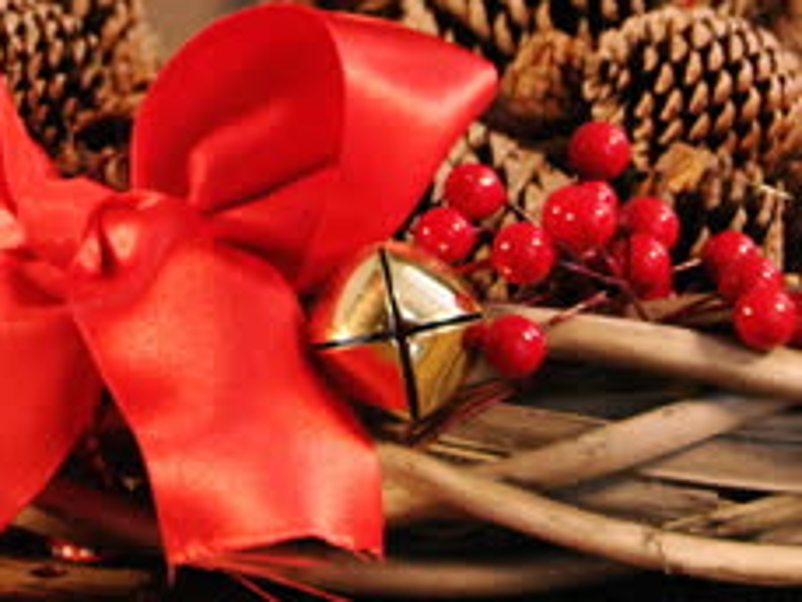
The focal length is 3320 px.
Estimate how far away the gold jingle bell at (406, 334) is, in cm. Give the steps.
Edges: (337, 280), (462, 390)
Actual span ≈ 2.6 cm
Span in the image = √((462 − 337)² + (390 − 280)²) = 167 px
Distance = focal length × actual span ÷ span in the image = 3320 × 2.6 ÷ 167 = 51.7 cm
